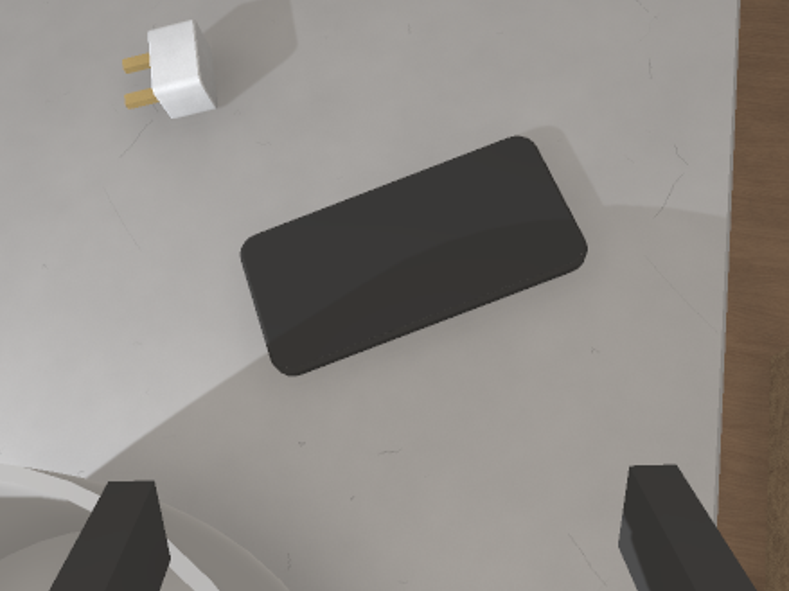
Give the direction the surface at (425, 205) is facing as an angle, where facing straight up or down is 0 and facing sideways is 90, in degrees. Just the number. 0
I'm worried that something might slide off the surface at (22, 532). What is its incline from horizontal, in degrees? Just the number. 75
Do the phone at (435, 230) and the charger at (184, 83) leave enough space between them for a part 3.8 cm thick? Yes
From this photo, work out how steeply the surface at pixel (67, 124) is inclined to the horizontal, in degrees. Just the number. 0
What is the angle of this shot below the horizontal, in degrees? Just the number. 69
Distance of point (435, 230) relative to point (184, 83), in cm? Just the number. 14.0
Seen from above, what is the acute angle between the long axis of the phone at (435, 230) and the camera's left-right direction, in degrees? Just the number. 20
